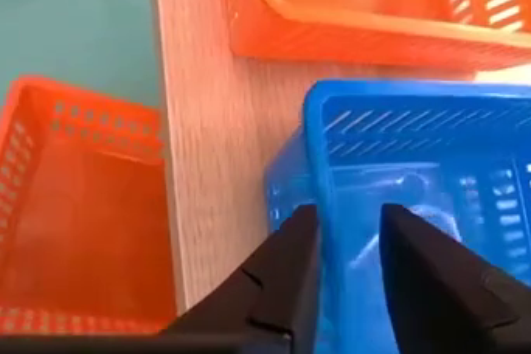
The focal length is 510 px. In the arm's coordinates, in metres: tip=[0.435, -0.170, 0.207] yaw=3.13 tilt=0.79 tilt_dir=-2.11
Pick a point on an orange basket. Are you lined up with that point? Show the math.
Orange basket: at (59, 270)
Going straight down, the gripper lands at: (165, 277)
Error right in the image ≈ -0.054 m
Error up in the image ≈ 0.001 m
Image right, in the arm's axes = (cos(yaw), sin(yaw)) = (cos(3.13), sin(3.13)) = (-1.000, 0.012)
Image up, in the arm's axes = (-sin(yaw), cos(yaw)) = (-0.012, -1.000)
Move = error right × image right + error up × image up = -0.054 × (-1.000, 0.012) + 0.001 × (-0.012, -1.000) = (0.054, -0.002) m
New position = tip + move = (0.435, -0.170) + (0.054, -0.002) = (0.489, -0.172) m
Distance to move = √(0.054² + (-0.002)²) = 0.054 m
Lined up (within 0.02 m)? 0.054 ≥ 0.02, so no
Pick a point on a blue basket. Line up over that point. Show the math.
Blue basket: at (525, 165)
Going straight down, the gripper lands at: (165, 277)
Error right in the image ≈ 0.112 m
Error up in the image ≈ 0.041 m
Image right, in the arm's axes = (cos(yaw), sin(yaw)) = (cos(3.13), sin(3.13)) = (-1.000, 0.012)
Image up, in the arm's axes = (-sin(yaw), cos(yaw)) = (-0.012, -1.000)
Move = error right × image right + error up × image up = 0.112 × (-1.000, 0.012) + 0.041 × (-0.012, -1.000) = (-0.112, -0.040) m
New position = tip + move = (0.435, -0.170) + (-0.112, -0.040) = (0.323, -0.210) m
Distance to move = √((-0.112)² + (-0.040)²) = 0.119 m
Lined up already (within 0.02 m)? 0.119 ≥ 0.02, so no
